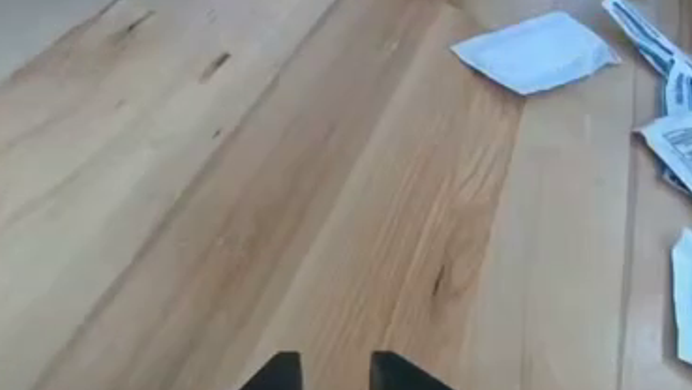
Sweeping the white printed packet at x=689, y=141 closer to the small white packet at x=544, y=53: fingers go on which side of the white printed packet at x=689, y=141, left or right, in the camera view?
right
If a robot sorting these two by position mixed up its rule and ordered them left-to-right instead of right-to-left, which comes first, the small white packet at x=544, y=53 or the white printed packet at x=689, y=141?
the small white packet
